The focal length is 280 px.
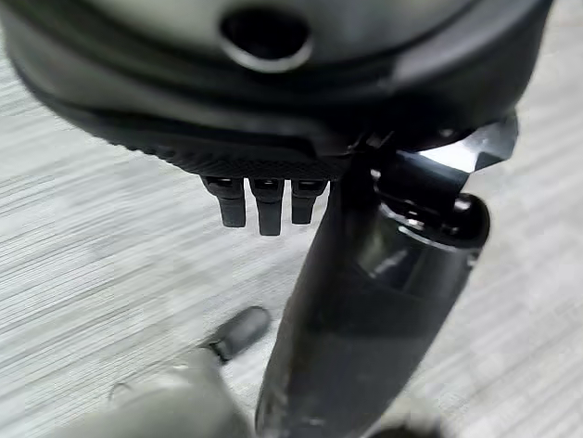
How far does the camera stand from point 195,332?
58.9 centimetres

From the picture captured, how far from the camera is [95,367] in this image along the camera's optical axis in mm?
565

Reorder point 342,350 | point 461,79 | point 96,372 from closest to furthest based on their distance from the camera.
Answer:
point 461,79 → point 342,350 → point 96,372

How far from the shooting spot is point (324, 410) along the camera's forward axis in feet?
0.495

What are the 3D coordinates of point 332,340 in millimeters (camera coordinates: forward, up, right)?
(130, -57, 19)

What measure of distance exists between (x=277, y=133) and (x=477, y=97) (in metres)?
0.050

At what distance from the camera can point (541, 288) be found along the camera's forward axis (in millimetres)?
702

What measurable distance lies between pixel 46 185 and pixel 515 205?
1115 millimetres

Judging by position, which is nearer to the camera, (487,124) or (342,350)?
(487,124)

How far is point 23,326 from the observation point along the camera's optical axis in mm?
567

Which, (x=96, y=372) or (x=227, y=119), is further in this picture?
(x=96, y=372)

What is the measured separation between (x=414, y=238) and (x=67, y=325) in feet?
2.346

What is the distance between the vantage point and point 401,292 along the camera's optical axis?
0.104 meters

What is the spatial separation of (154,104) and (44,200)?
2.358 ft

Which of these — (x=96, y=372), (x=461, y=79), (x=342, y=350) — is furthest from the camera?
(x=96, y=372)

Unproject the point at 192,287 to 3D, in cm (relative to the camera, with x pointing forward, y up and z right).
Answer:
(60.3, -14.5, -21.0)

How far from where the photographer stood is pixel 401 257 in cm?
9.6

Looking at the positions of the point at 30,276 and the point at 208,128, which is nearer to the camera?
the point at 208,128

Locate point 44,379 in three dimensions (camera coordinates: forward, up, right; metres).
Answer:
(0.556, -0.314, -0.485)

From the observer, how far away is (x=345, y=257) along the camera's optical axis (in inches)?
4.36

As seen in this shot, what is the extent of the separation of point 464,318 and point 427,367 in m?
0.152

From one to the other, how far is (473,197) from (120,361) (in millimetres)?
690

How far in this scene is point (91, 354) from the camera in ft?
1.865
